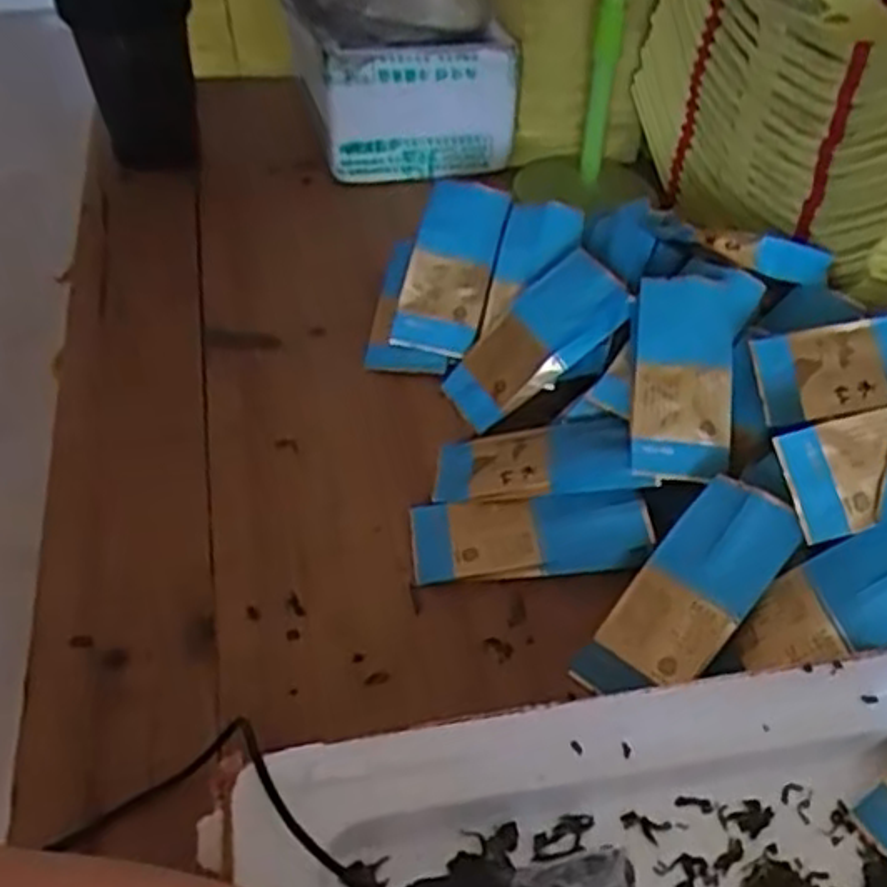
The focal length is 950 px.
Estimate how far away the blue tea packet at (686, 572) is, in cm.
47.8
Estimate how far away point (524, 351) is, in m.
0.601
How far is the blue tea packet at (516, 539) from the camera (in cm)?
52.6
